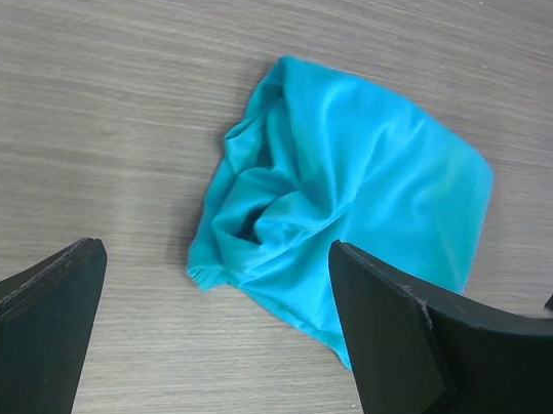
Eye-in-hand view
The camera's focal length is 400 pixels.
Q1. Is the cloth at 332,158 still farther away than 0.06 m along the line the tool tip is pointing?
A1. yes

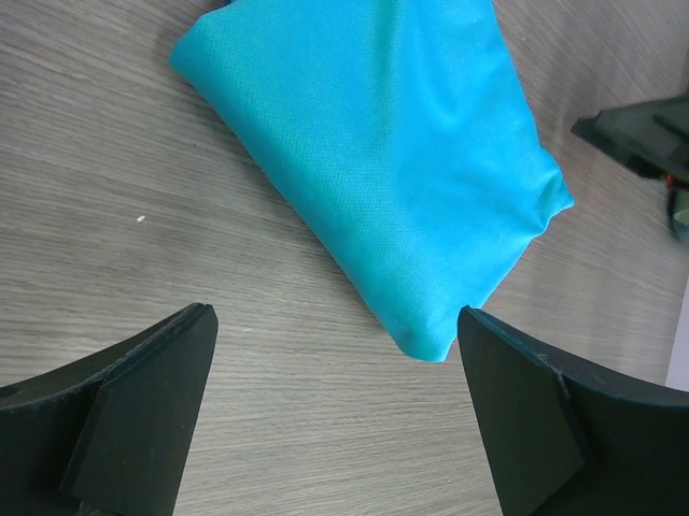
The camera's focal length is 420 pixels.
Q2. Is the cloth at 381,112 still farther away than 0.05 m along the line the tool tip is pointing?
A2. yes

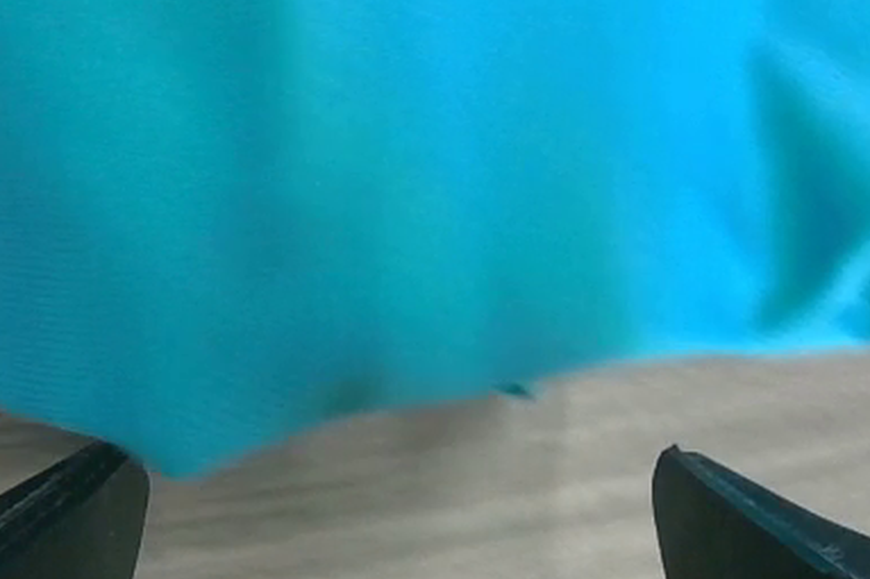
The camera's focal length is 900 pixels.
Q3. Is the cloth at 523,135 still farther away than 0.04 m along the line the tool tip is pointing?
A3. no

